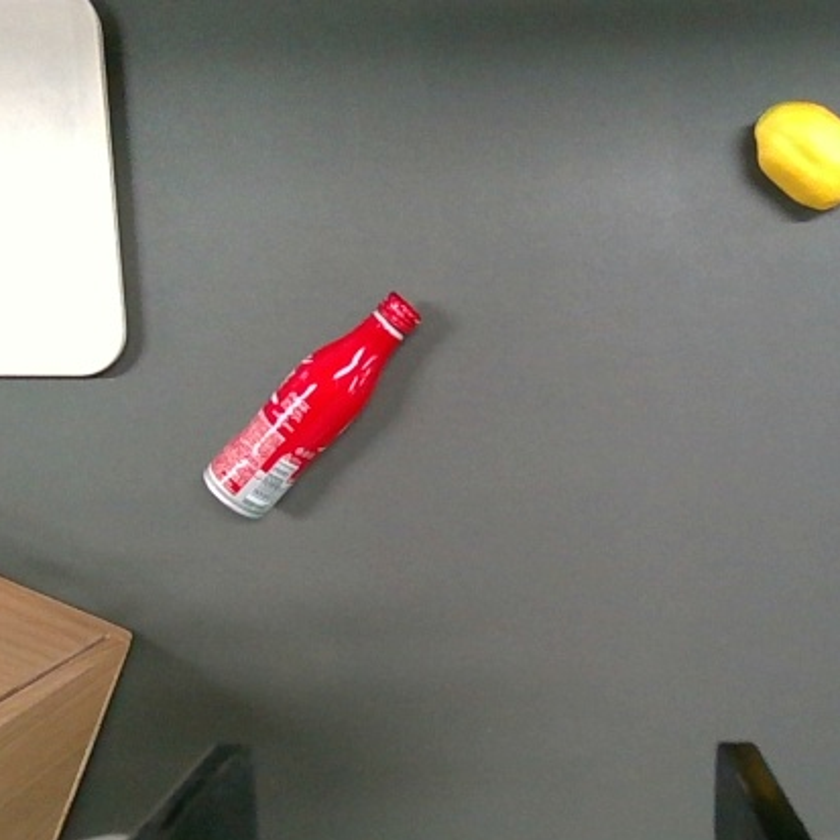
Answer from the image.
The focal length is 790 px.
The span of the bottle at (328, 387) from edge to edge is 4.9 centimetres.
In real life, the bottle at (328, 387) is about 18.3 centimetres long.
